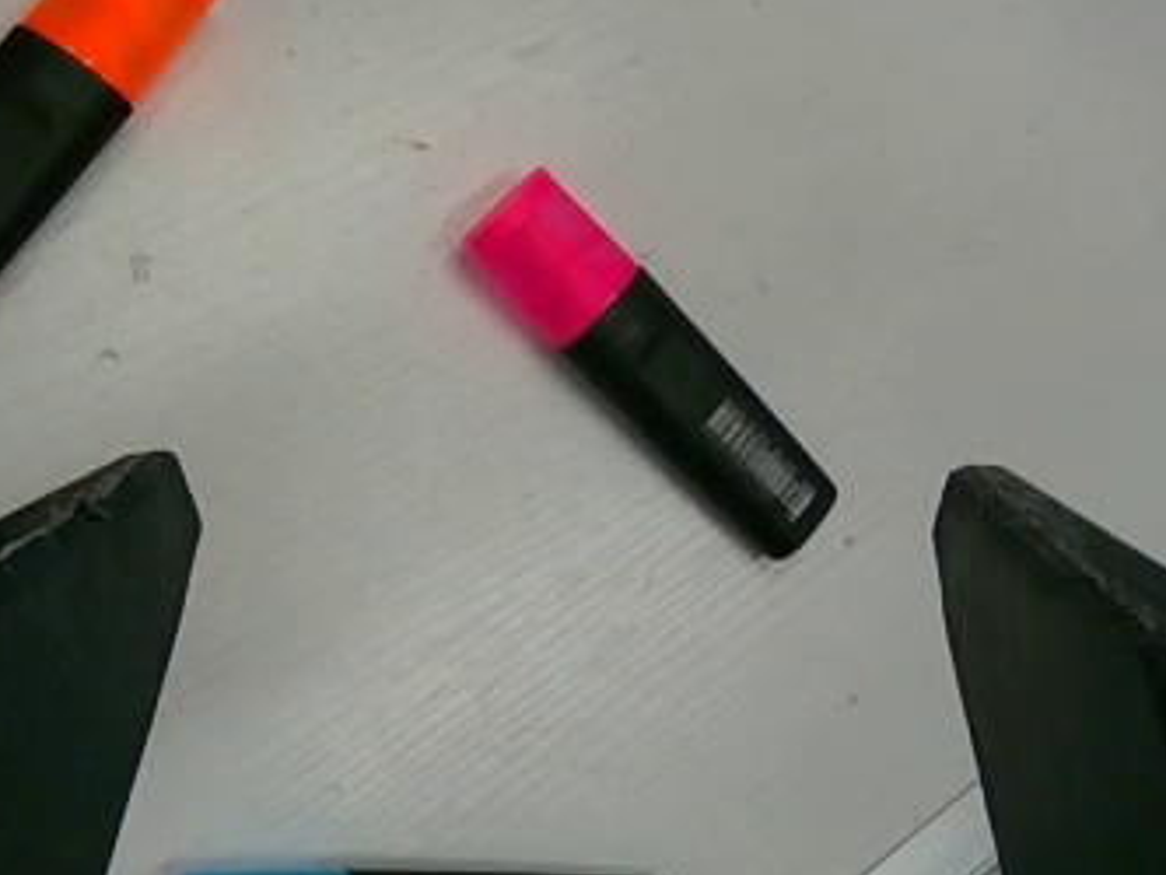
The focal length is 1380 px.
**If someone meant to list the pink-capped highlighter located at (544, 253) and the orange-capped highlighter located at (68, 71) from right to left but mistakenly went left to right, which would they name first, the orange-capped highlighter located at (68, 71) or the pink-capped highlighter located at (544, 253)?
A. the orange-capped highlighter
B. the pink-capped highlighter**
A. the orange-capped highlighter

**Suppose the pink-capped highlighter located at (544, 253) is to be moved into the orange-capped highlighter located at (68, 71)'s column of the photo. Is the needed shift toward the left?
A. yes
B. no**
A. yes

